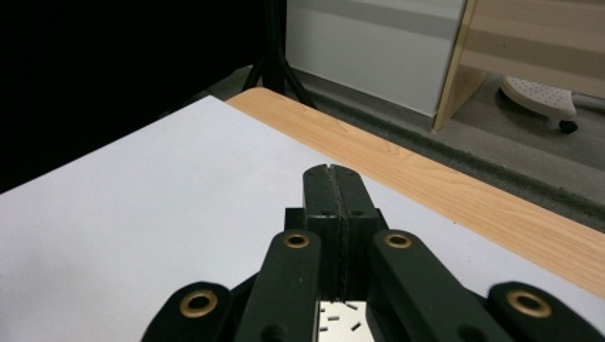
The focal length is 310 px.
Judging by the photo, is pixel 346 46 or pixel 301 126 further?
pixel 346 46

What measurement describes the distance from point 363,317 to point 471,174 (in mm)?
1309

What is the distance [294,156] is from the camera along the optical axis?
384mm

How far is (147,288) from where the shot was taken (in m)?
0.262

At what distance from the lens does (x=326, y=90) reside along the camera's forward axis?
5.794 ft

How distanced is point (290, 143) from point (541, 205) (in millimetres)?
1153

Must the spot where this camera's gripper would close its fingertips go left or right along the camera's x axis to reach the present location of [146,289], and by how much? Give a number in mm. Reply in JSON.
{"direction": "left", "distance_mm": 141}

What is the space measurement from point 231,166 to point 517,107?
1728 mm

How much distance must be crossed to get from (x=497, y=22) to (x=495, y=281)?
3.813 feet

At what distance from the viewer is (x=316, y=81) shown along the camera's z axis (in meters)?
1.780

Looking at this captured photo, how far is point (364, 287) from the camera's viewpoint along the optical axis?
0.259ft

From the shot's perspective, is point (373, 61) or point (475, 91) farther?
point (475, 91)

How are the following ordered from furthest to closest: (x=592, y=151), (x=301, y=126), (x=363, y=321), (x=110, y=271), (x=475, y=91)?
(x=475, y=91) > (x=592, y=151) > (x=301, y=126) > (x=110, y=271) > (x=363, y=321)

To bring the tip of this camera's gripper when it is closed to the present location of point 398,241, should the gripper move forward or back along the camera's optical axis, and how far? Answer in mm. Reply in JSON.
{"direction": "back", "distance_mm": 42}

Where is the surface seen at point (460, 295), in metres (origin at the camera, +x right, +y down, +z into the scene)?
(0.027, 0.022, 0.053)

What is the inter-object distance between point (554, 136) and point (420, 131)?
59.0 centimetres

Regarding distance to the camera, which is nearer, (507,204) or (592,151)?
(507,204)

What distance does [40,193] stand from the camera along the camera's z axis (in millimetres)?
358

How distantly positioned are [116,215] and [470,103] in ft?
5.754

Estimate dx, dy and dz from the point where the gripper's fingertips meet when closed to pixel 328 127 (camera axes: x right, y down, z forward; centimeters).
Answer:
(3.1, -7.1, 34.9)

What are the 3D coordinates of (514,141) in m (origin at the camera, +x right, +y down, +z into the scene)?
(0.953, -0.130, 1.381)

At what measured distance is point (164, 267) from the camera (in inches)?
10.91

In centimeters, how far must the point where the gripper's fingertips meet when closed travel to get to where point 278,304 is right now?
6.3

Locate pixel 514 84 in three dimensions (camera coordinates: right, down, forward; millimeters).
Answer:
(1048, -424, 1518)

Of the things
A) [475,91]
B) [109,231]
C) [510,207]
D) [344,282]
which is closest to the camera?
[344,282]

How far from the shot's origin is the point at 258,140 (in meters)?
0.412

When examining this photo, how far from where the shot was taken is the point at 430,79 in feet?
4.397
